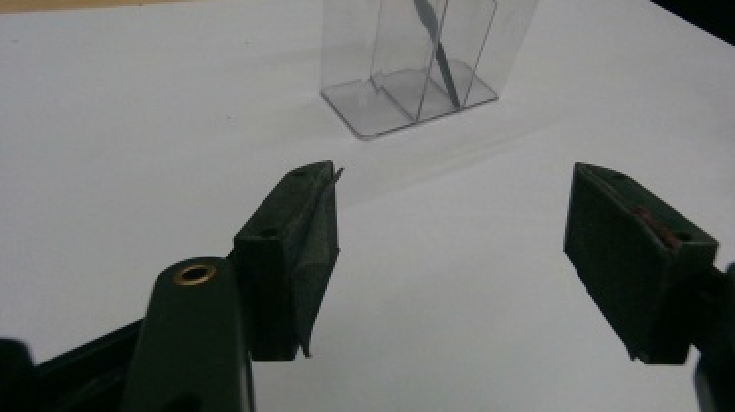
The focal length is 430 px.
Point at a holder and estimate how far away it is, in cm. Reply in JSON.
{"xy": [428, 2], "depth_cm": 22.1}
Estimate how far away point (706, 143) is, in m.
0.342
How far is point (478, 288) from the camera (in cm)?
20.5
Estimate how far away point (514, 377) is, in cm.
17.7
